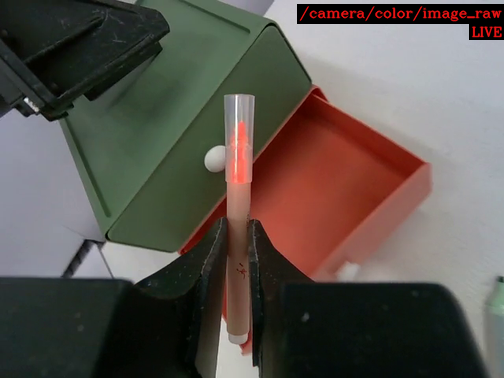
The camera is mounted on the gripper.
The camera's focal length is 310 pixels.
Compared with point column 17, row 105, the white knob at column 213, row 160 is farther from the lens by 4.9 centimetres.
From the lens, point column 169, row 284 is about 7.4 centimetres away.
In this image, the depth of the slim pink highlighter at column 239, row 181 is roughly 13.9 centimetres.
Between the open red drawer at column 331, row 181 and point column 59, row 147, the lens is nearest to the open red drawer at column 331, row 181.
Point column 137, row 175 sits 21.8 centimetres from the camera.
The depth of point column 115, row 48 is 17.0 centimetres.
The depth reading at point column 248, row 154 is 14.0 centimetres.
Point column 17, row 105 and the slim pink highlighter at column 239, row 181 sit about 13.9 centimetres from each other.
